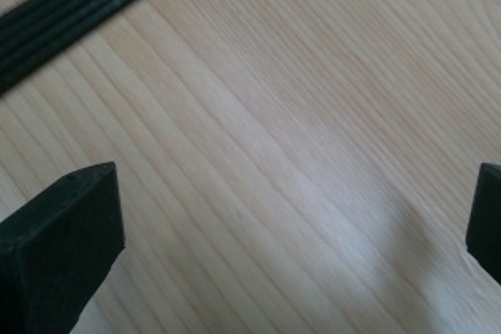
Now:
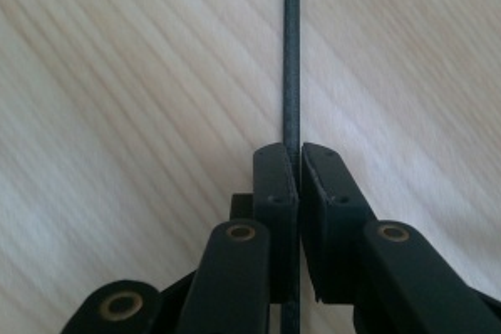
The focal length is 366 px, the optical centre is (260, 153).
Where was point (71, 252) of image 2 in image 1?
out of view
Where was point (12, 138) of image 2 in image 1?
out of view
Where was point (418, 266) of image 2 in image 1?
on the gripper
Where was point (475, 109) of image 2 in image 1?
out of view
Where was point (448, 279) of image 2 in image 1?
on the gripper
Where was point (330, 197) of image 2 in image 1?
on the gripper
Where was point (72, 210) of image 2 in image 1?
out of view
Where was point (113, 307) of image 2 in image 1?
on the gripper
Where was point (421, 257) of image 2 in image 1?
on the gripper
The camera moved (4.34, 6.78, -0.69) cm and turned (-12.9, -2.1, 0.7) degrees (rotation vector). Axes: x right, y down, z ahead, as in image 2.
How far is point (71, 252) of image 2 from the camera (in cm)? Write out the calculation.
Same point in image 1: out of view, so can't triangulate
Estimated depth: about 11.2 cm
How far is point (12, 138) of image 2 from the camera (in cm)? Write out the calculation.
Same point in image 1: out of view, so can't triangulate
Estimated depth: about 11.7 cm
